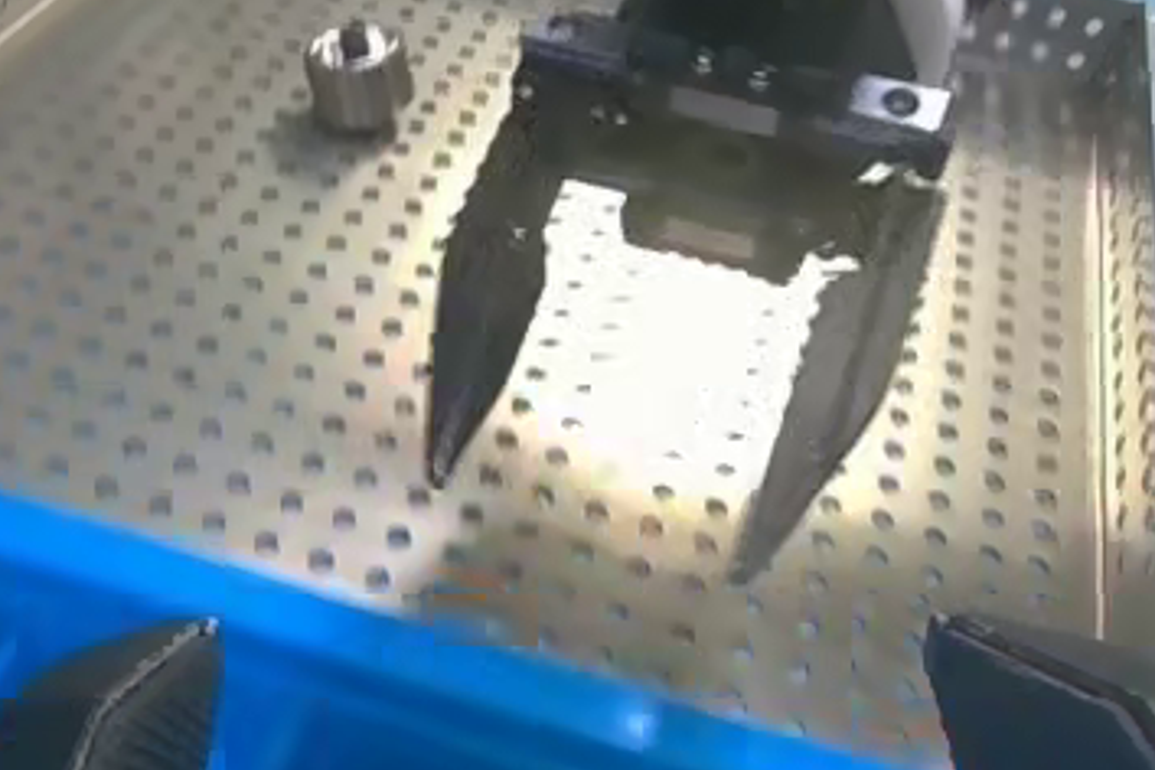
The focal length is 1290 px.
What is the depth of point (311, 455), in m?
0.33
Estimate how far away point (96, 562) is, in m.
0.24
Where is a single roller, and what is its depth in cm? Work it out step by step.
Location: (350, 73)
Endpoints: (349, 21), (367, 137)
Size in the image = √((367 - 349)² + (137 - 21)²) = 117 px
Real size ≈ 3.8 cm
Distance = focal length × real size / size in the image = 1290 × 3.8 / 117 = 41.9 cm
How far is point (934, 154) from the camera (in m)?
0.21
